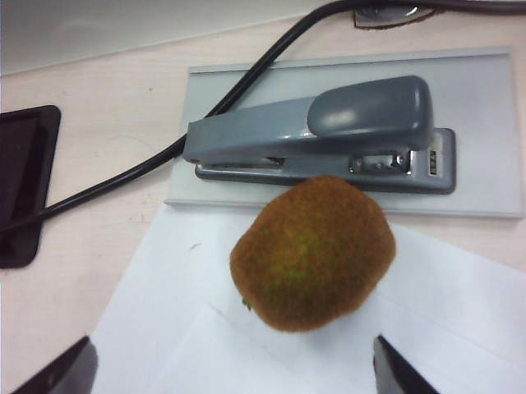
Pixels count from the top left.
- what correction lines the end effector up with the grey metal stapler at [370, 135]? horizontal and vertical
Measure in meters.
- 0.047 m to the right, 0.026 m up.
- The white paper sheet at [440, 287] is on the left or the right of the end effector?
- Right.
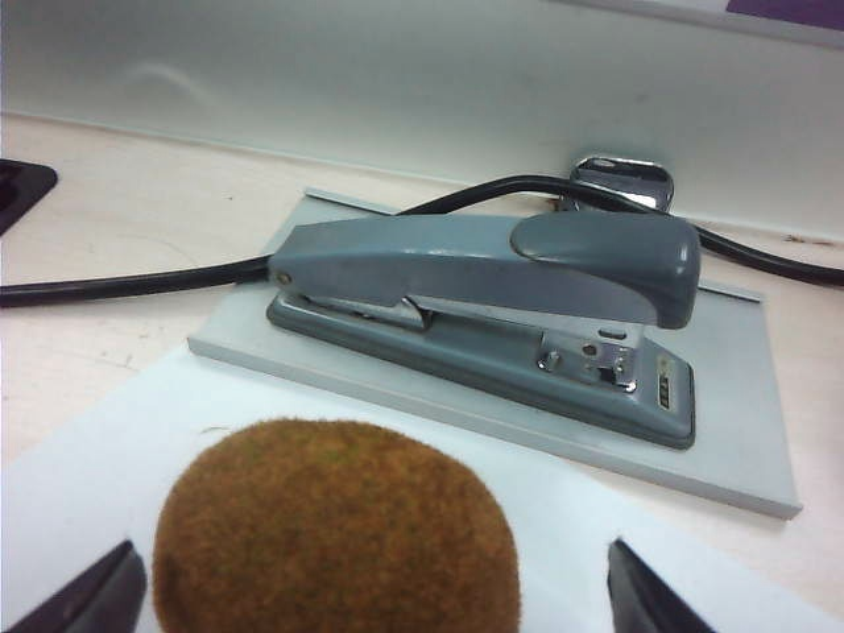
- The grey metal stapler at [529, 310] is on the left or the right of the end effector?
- Right.
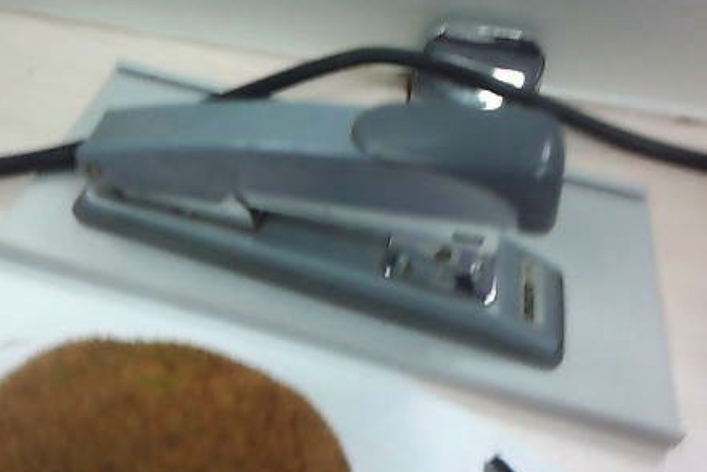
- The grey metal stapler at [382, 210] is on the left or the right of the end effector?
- Right.
